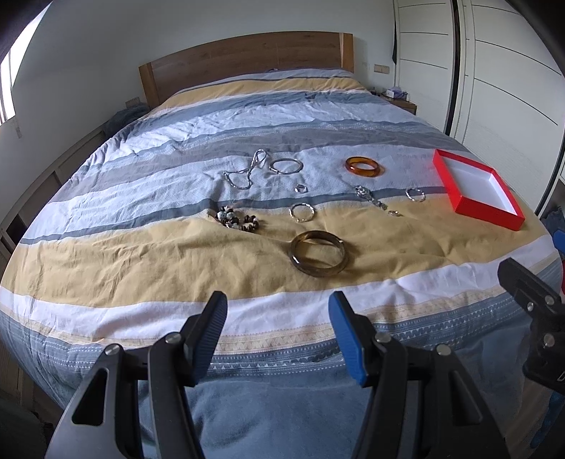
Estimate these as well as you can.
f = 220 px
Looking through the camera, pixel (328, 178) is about 0.40 m away.
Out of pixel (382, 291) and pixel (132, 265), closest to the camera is pixel (382, 291).
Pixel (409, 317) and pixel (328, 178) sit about 0.29 m from each other.
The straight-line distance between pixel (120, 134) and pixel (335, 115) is 1.16 m.
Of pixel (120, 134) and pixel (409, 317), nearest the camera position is pixel (409, 317).
